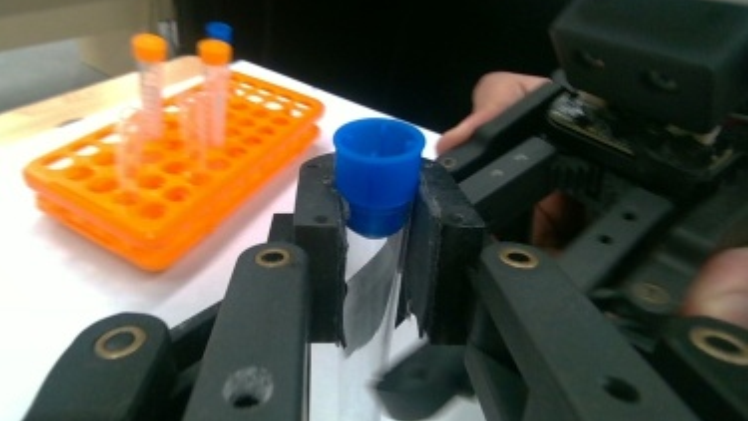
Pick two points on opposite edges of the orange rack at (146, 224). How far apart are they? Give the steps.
Physical size ≈ 23.5 cm
Edges: (71, 227), (321, 111)
Size in the image = sqrt((321 - 71)^2 + (227 - 111)^2) = 276 px
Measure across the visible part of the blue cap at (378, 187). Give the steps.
Physical size ≈ 2.7 cm
Edges: (378, 118), (378, 236)
Size in the image = 236 - 118 = 118 px
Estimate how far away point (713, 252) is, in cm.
10.0
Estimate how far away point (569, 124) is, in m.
0.13
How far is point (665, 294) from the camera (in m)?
0.10
